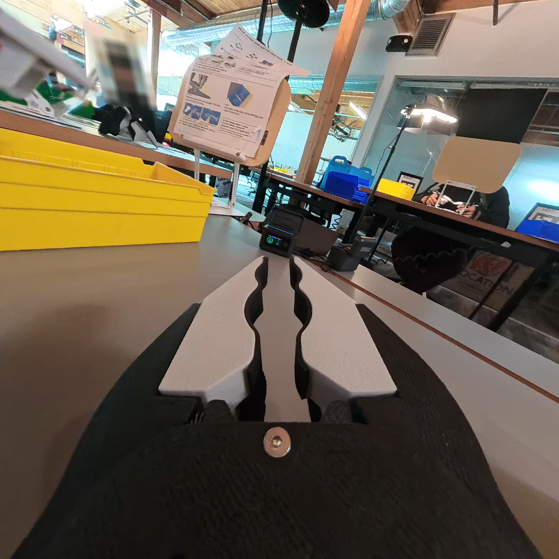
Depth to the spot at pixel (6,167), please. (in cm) approximately 23 cm
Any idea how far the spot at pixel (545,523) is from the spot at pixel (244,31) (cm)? approximately 117 cm
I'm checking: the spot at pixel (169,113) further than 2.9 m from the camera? no
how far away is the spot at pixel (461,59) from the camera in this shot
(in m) approximately 2.81 m
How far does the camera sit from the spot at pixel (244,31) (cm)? approximately 75 cm
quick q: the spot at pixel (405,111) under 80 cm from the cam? no
